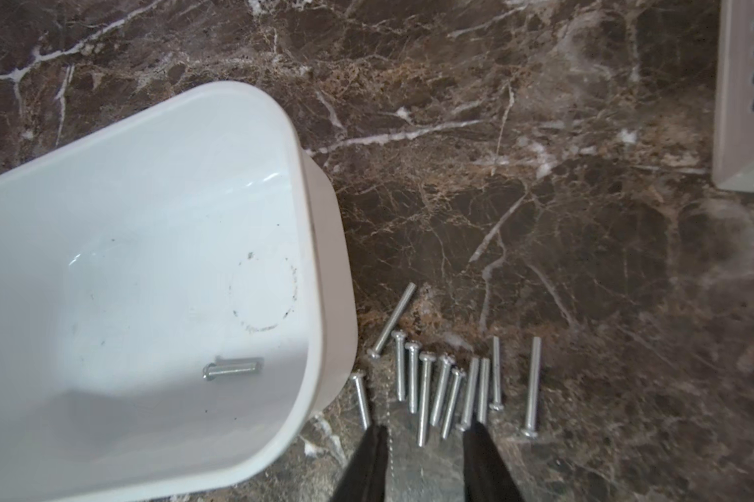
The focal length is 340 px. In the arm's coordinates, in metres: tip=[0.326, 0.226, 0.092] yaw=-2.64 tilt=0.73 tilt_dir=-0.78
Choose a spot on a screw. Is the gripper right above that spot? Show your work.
Screw: at (375, 349)
Where the gripper would land: (459, 400)
Offset right in the picture ≈ -0.044 m
Offset up in the picture ≈ 0.023 m
Picture right, in the arm's axes = (cos(yaw), sin(yaw)) = (cos(-2.64), sin(-2.64)) = (-0.877, -0.481)
Picture up, in the arm's axes = (-sin(yaw), cos(yaw)) = (0.481, -0.877)
Move = offset right × picture right + offset up × picture up = -0.044 × (-0.877, -0.481) + 0.023 × (0.481, -0.877) = (0.050, 0.001) m
New position = tip + move = (0.326, 0.226) + (0.050, 0.001) = (0.376, 0.227) m
Length of the move = √(0.050² + 0.001²) = 0.050 m
Lined up (within 0.02 m)? 0.050 ≥ 0.02, so no
